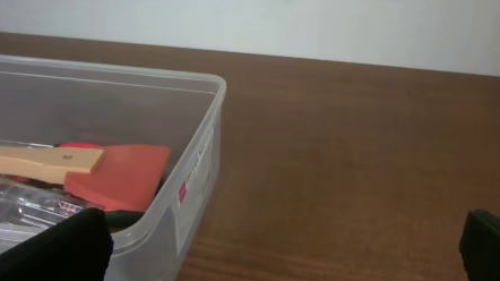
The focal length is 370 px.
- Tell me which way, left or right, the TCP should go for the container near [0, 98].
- Left.
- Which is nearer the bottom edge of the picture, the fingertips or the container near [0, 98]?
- The fingertips.
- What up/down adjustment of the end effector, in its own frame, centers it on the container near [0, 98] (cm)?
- 8.7 cm down.
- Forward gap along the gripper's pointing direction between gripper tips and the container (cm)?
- 25.9 cm.
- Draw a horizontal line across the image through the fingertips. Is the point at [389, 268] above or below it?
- Below.
